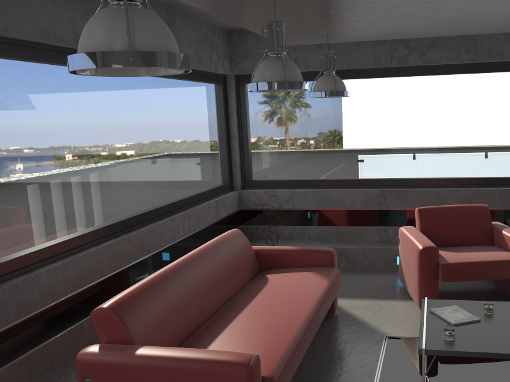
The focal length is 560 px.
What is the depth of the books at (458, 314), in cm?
413.9
